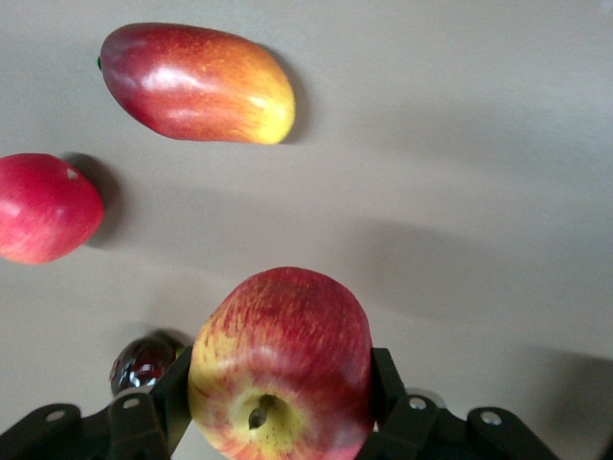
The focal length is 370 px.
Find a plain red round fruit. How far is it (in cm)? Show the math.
Position in the image: (45, 209)
Edge pixels: (52, 155), (52, 261)
Apparent size = 261 - 155 = 106 px
Real size ~ 7.4 cm
Distance from the camera = focal length * real size / apparent size = 370 * 7.4 / 106 = 25.8 cm
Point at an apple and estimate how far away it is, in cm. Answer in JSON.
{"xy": [282, 364], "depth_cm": 11.7}
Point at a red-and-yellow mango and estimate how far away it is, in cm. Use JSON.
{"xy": [195, 84], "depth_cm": 20.3}
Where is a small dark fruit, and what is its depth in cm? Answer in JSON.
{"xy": [142, 364], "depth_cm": 29.5}
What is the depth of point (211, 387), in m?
0.121
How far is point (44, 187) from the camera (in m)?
0.242
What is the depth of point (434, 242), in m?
0.270
